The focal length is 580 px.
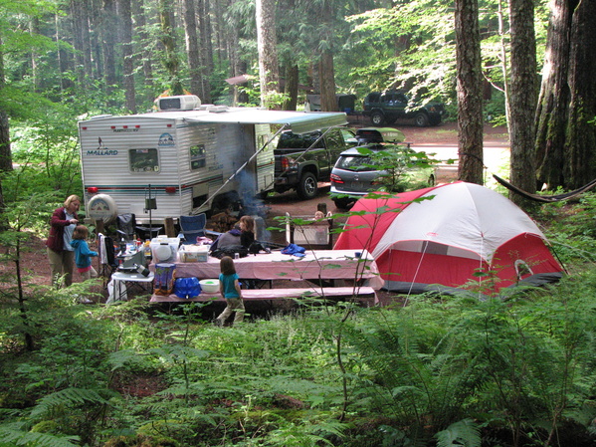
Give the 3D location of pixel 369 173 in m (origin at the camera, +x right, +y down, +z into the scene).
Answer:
(1.66, -1.15, 13.56)

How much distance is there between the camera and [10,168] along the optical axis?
14.6m

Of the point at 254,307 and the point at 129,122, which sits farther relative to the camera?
the point at 129,122

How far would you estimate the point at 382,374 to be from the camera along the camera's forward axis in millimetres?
3355

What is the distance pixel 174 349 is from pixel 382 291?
574cm

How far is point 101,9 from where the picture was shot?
54.2 meters

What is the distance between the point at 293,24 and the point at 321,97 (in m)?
4.18

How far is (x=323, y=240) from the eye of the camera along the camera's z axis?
33.5 feet

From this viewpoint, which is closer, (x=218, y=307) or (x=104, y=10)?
(x=218, y=307)

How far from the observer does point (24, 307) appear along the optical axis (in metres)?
4.54

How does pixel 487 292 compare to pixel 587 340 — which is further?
pixel 487 292

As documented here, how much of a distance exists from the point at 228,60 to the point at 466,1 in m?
41.7

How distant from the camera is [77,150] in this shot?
63.4ft

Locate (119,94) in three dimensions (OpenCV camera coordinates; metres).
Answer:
(-10.16, -7.38, 33.35)

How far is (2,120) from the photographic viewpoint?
45.5ft

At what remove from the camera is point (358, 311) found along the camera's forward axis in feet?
13.3

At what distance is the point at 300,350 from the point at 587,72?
10.2 metres

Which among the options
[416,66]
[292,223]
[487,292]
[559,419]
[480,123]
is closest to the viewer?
[559,419]

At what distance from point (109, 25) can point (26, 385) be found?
55.2 meters

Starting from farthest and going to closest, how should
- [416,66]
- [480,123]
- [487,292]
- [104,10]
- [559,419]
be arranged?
[104,10] → [416,66] → [480,123] → [487,292] → [559,419]

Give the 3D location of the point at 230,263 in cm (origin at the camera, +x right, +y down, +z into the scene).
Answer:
(-84, 49, 726)

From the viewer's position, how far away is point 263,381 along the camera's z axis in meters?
3.85

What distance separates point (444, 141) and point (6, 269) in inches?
880
